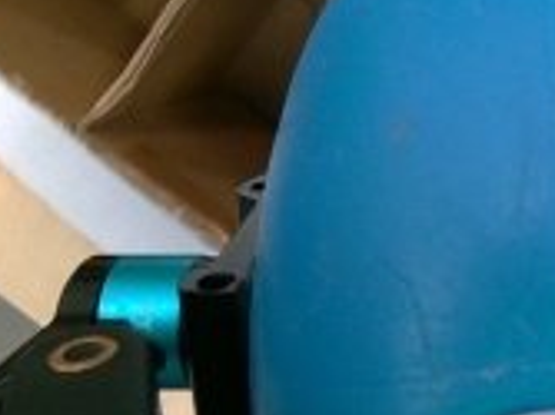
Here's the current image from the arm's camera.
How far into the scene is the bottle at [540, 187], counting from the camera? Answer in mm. 65 mm
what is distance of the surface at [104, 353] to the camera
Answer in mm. 81 mm
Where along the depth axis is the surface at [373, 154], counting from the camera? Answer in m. 0.073 m
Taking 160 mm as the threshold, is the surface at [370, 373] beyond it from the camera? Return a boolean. false
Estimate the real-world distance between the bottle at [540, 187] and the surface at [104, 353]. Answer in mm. 48 mm
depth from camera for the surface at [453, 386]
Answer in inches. 2.5 in
